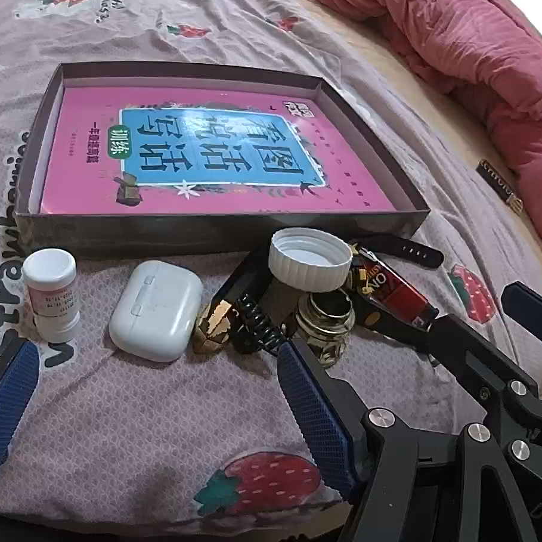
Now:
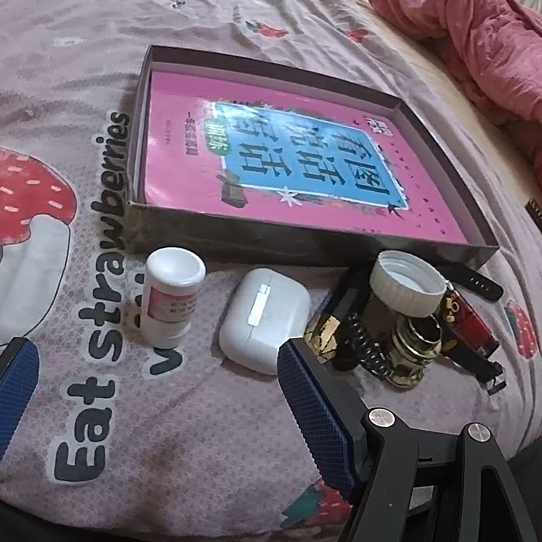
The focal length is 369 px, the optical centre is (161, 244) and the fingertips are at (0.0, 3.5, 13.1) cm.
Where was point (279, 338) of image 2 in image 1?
[166, 326]
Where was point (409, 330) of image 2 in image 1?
[311, 306]
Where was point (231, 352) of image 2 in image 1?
[119, 342]
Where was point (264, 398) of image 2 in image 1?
[156, 384]
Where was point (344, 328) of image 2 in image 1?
[236, 310]
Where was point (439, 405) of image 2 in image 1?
[368, 382]
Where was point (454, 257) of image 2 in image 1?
[382, 228]
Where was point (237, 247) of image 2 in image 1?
[132, 243]
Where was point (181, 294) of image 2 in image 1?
[52, 290]
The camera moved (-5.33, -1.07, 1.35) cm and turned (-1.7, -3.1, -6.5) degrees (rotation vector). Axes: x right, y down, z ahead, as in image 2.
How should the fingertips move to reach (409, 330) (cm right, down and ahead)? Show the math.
Match in image 1: (311, 306)
Lens distortion: too large to triangulate
Depth by eye ≈ 17.4 cm
Right of the camera ≈ 14.3 cm
Down from the camera ≈ 4.9 cm
From the fingertips = (right, down, depth) - fingertips = (14.3, 4.9, 17.4) - (0.0, 3.5, 13.1) = (14.3, 1.4, 4.3) cm
Between the fingers? no
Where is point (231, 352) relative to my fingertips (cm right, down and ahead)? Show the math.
Match in image 1: (119, 342)
Lens distortion: small
Corrected for the turn = (119, 342) rotated by (1.7, 3.1, 6.5) degrees = (129, 326)
Parallax in x = 129 - 231 = -102 px
Pixels from centre = 129 - 161 = -32 px
Depth = (focal length × move right - pixels from centre × move ahead) / parallax = (369 × (-5.33) - (-32) × 1.35) / (-102) = (-1966.77 - (-43.2)) / (-102) = -1923.57 / (-102) = 18.9 cm
Right of the camera ≈ 3.7 cm
Down from the camera ≈ 5.8 cm
From the fingertips = (right, down, depth) - fingertips = (3.7, 5.8, 18.9) - (0.0, 3.5, 13.1) = (3.7, 2.3, 5.8) cm
Between the fingers? no
